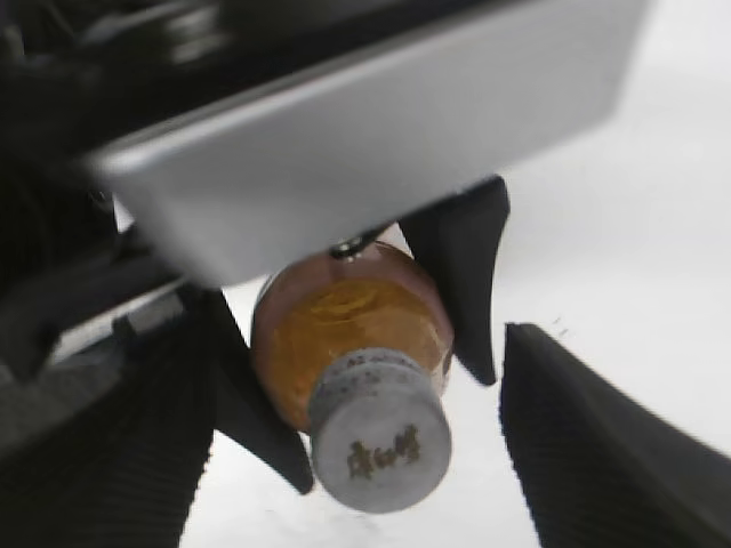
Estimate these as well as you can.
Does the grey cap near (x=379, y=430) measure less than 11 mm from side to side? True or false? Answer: false
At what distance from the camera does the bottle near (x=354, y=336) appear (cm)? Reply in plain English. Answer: The z-distance from the camera to the bottle near (x=354, y=336) is 14.0 cm.
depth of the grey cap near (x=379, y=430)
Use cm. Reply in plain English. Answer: The range from the camera to the grey cap near (x=379, y=430) is 11.4 cm.
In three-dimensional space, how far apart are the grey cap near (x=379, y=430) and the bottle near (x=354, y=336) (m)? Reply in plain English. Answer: The vector from the grey cap near (x=379, y=430) to the bottle near (x=354, y=336) has a length of 0.031 m.
